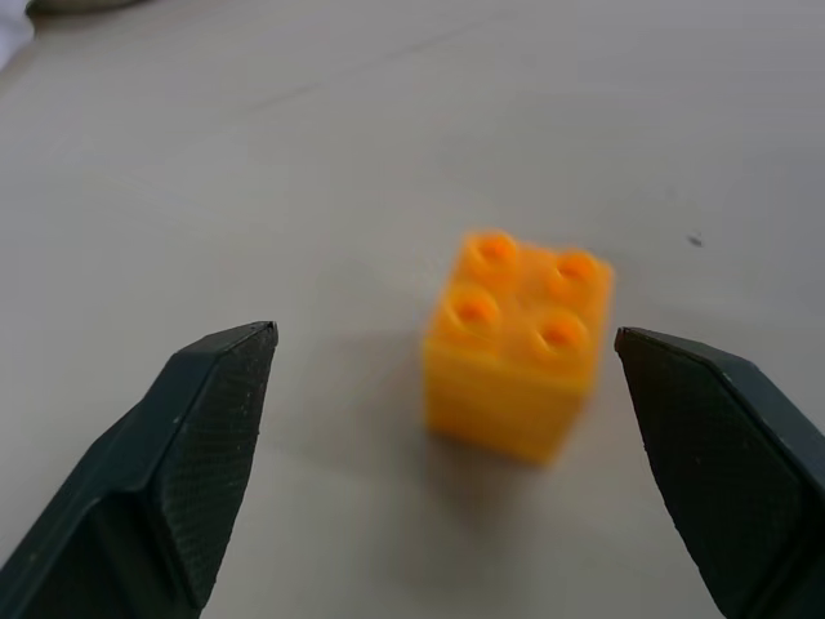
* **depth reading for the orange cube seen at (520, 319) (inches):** 4
